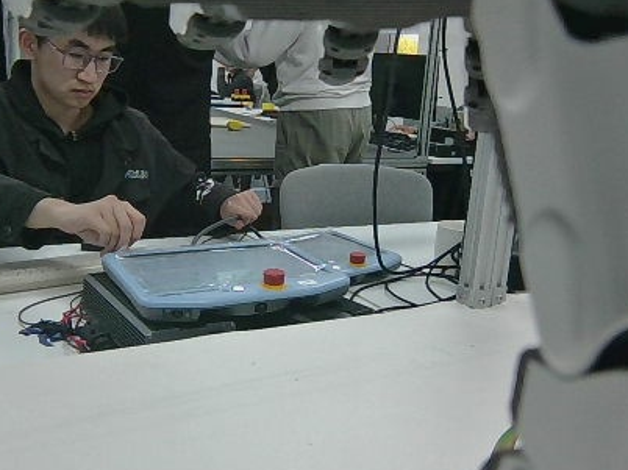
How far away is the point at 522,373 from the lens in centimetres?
8.5

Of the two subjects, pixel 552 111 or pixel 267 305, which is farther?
pixel 267 305

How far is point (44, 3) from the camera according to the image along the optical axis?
14.9 centimetres

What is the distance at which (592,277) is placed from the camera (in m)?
0.073

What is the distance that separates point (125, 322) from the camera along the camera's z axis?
0.890m

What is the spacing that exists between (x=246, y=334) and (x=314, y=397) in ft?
0.507

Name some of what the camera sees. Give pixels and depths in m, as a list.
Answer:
- black hoodie (64, 155): 1.453 m

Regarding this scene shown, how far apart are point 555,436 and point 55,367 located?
26.80 inches

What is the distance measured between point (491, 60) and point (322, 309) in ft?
2.931

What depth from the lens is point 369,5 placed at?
9.7 centimetres

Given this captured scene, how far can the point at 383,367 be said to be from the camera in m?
0.770

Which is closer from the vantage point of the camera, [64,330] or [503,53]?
[503,53]

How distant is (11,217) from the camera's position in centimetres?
117.1

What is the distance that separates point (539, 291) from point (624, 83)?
0.075ft

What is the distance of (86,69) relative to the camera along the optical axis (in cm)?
132.2

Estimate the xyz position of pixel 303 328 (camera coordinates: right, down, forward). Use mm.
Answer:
(-12, 109, 849)

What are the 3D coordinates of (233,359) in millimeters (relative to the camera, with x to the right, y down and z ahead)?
(-83, 128, 750)

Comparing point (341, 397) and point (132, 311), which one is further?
point (132, 311)
